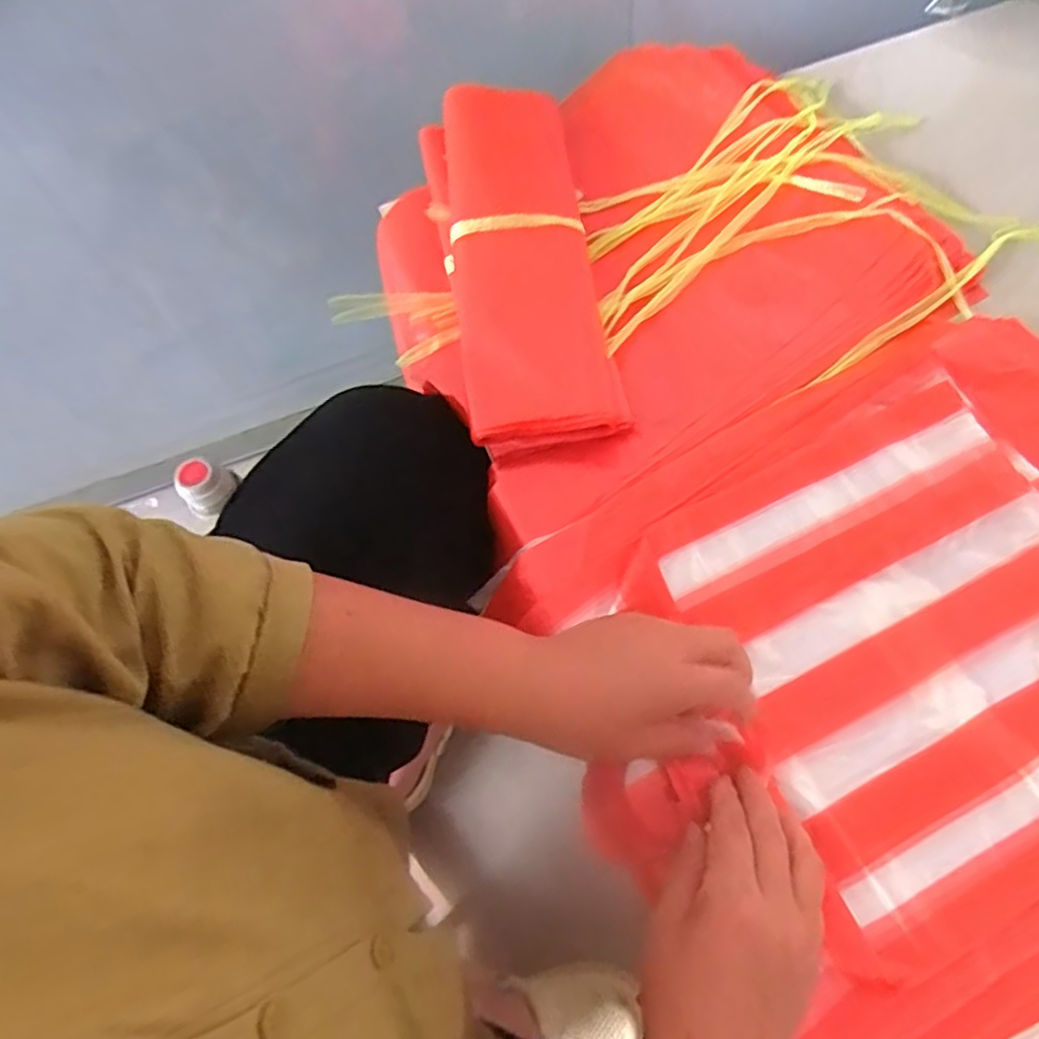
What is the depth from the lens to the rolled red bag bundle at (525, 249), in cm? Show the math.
Edges: (494, 88), (553, 444)
Physical size across the view ≈ 31.0 cm
Size in the image = √((553 − 494)² + (444 − 88)²) = 361 px
Focal length ≈ 660 px
Depth = focal length × physical size / size in the image = 660 × 31.0 / 361 = 56.7 cm
